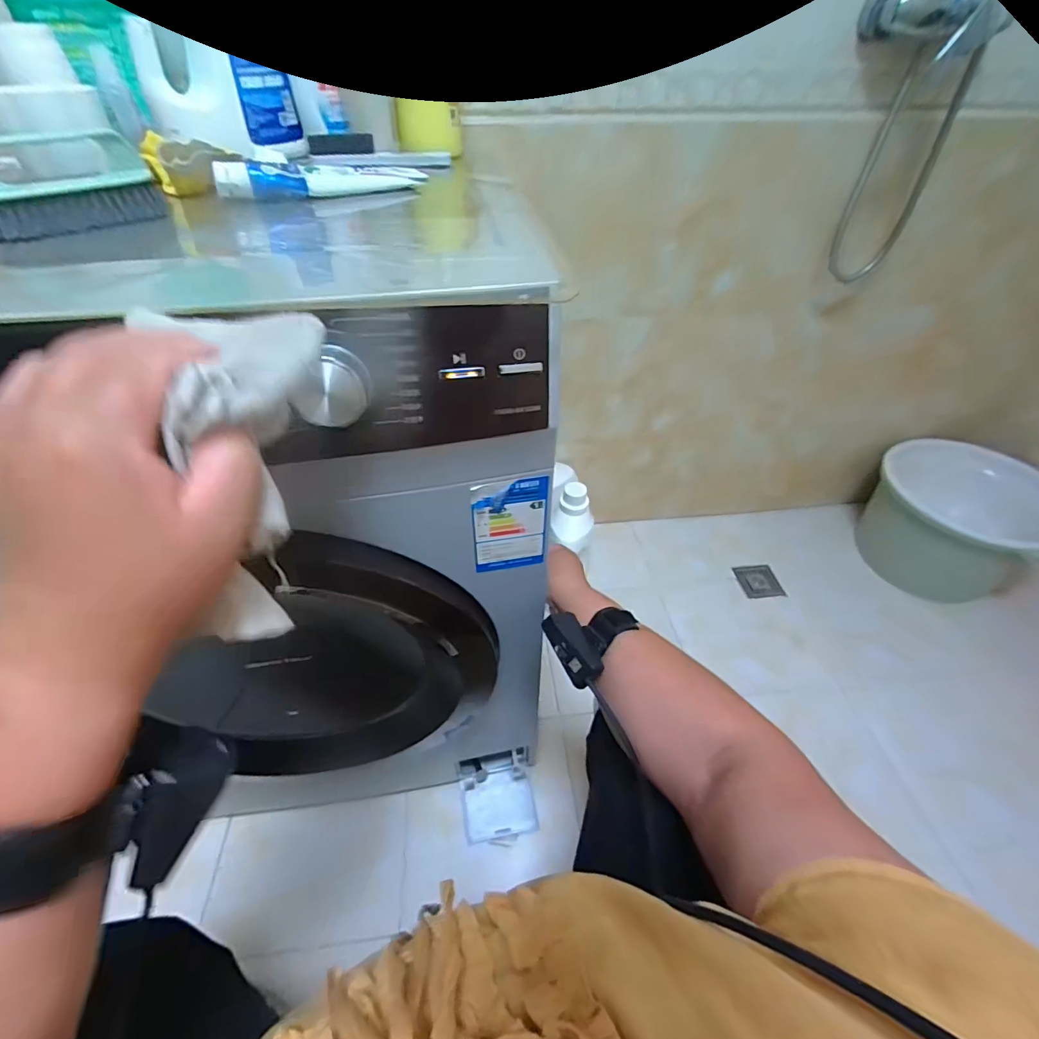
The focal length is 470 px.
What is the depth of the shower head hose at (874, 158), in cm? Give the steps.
Edges: (974, 50), (874, 270)
Physical size ~ 46.2 cm
Size in pixels = sqrt((974 - 874)**2 + (270 - 50)**2) = 242 px
Depth = focal length * physical size / size in pixels = 470 * 46.2 / 242 = 89.7 cm
